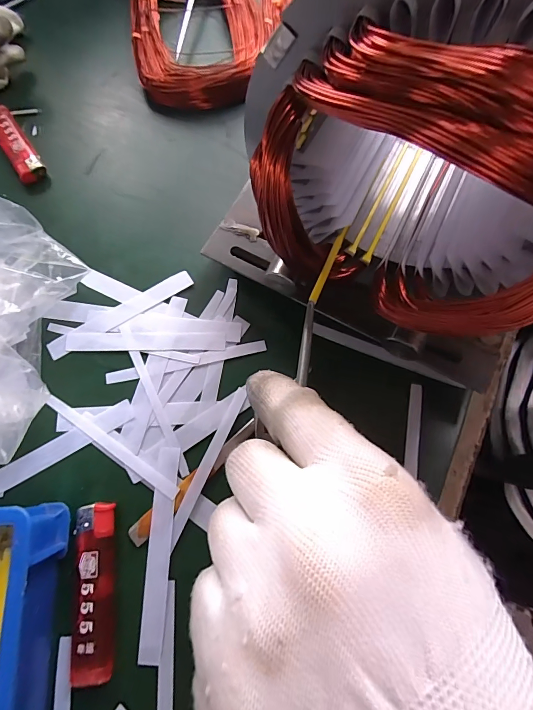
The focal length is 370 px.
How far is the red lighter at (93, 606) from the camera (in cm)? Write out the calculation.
Edge pixels: (97, 502), (92, 687)
Real span ≈ 10.1 cm
Span in pixels = √((97 - 92)² + (687 - 502)²) = 185 px
Distance from the camera = focal length × real span / span in pixels = 370 × 10.1 / 185 = 20.2 cm
